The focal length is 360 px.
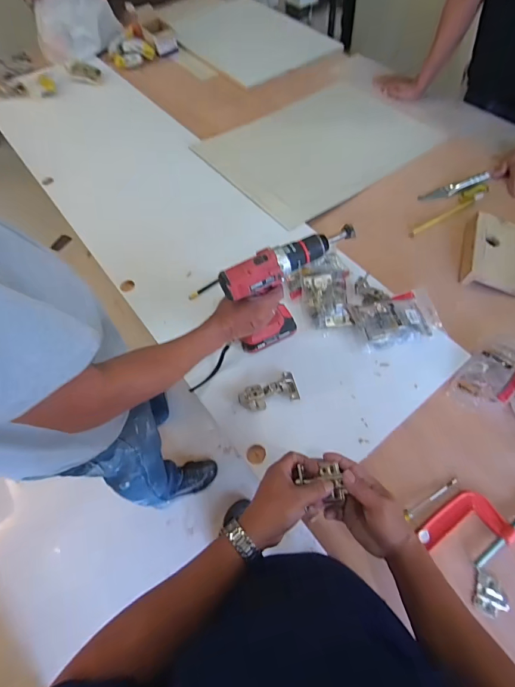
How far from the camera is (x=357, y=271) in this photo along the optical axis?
0.760m

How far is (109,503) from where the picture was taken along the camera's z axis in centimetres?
139.4

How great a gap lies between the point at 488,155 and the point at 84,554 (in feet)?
6.278

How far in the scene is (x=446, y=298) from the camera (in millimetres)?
785

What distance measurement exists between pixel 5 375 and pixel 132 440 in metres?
0.472

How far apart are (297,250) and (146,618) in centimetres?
51.2

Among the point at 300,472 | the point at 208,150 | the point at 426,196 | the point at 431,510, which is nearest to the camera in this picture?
the point at 300,472

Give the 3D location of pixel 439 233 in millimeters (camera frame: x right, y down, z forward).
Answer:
(462, -277, 874)

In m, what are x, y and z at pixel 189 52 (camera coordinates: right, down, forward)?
(-0.275, -1.207, 1.477)

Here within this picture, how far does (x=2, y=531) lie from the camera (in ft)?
4.935

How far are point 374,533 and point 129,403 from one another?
361 millimetres

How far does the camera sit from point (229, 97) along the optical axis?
129.6 cm

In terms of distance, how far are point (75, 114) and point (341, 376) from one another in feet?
4.053

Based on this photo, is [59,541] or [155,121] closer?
[155,121]

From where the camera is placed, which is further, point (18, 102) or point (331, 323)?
point (18, 102)

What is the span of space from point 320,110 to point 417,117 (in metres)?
0.351

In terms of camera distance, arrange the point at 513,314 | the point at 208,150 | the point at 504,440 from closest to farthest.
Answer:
1. the point at 504,440
2. the point at 513,314
3. the point at 208,150

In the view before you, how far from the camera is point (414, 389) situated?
26.11 inches

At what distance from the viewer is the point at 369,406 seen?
66.1cm

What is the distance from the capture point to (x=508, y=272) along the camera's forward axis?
0.763m

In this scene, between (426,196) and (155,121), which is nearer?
(426,196)

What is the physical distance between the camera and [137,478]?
970mm

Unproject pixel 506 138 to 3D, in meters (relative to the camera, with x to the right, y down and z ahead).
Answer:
(0.750, -0.614, 1.024)
